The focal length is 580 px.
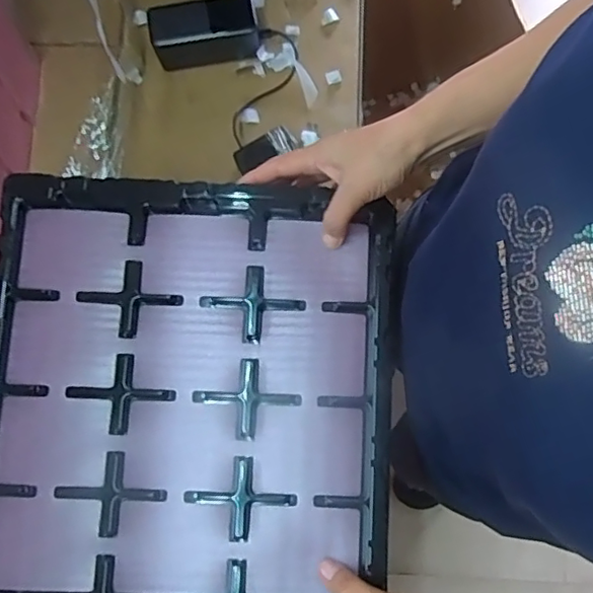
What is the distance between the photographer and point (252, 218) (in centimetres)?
51.8

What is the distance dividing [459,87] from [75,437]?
408 mm

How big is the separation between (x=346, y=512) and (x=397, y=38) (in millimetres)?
1146

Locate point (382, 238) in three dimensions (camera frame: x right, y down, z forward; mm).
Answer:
(76, -49, 510)

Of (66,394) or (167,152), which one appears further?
(167,152)

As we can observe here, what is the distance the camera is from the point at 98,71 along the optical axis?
2.578ft

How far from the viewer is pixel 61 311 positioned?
506 mm

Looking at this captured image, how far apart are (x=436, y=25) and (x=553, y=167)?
1.18 meters

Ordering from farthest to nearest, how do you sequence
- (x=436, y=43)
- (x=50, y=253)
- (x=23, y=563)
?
(x=436, y=43), (x=50, y=253), (x=23, y=563)

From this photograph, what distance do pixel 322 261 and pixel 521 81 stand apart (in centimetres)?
20.6

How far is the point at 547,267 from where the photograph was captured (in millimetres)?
258

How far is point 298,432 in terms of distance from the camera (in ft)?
1.54

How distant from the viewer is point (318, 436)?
0.47 metres

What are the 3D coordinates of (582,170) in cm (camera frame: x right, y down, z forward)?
(12.5, -5.4, 25.3)

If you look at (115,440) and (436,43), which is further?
(436,43)

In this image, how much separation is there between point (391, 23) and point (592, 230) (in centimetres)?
117.0

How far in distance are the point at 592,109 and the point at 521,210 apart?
0.166 feet

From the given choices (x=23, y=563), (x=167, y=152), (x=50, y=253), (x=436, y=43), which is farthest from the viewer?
(x=436, y=43)

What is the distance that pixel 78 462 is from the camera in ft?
1.55

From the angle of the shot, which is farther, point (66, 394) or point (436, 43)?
point (436, 43)

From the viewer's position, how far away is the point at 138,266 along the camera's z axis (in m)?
0.52

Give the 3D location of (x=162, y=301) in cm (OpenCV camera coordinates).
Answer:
(-11.1, 0.6, 50.6)

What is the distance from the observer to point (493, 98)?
0.45m
